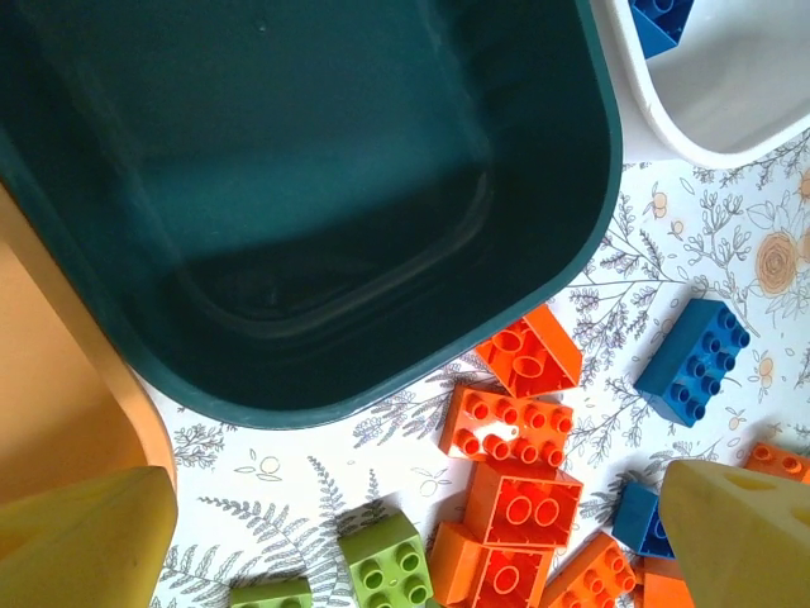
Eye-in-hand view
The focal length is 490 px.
[request] To get the orange container at x=51, y=381 more centred, should the arm rotate the camera a bit left?
[reply] Yes
[request] If the orange container at x=51, y=381 were nudged away from the picture's centre line, which way would it travel, right or left?
[reply] Left
